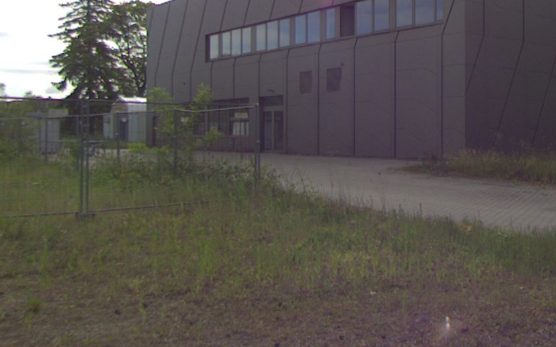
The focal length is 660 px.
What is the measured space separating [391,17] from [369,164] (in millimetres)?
7985

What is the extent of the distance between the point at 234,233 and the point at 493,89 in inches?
759

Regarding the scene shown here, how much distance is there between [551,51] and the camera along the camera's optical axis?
28.2 metres

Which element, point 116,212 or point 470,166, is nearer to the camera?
point 116,212

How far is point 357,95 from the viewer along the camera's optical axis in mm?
30378

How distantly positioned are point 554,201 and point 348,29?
23708mm

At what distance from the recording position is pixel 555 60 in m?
28.3

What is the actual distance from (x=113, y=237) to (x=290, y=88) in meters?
25.9

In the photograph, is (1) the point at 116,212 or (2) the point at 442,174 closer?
(1) the point at 116,212

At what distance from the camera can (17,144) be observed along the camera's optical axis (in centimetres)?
2821

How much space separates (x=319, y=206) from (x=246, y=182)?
11.4 feet

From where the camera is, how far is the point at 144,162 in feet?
55.9

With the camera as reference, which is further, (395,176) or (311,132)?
(311,132)

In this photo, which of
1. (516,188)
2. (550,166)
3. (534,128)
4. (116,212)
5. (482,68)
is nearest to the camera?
(116,212)

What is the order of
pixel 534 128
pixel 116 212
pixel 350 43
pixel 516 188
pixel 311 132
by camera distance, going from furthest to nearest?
pixel 311 132, pixel 350 43, pixel 534 128, pixel 516 188, pixel 116 212

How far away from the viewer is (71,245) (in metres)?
8.88

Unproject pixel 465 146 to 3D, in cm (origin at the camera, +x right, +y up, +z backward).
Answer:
(727, 102, -2517)

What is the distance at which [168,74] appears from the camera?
4614 cm

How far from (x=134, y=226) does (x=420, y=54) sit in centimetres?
1962

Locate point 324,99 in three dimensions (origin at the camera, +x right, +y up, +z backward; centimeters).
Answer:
(230, 350, -3239)

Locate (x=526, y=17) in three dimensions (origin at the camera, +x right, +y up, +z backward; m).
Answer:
(10.62, 6.37, -27.03)

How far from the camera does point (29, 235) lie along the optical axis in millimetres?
9478

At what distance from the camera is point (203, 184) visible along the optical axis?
13319 mm
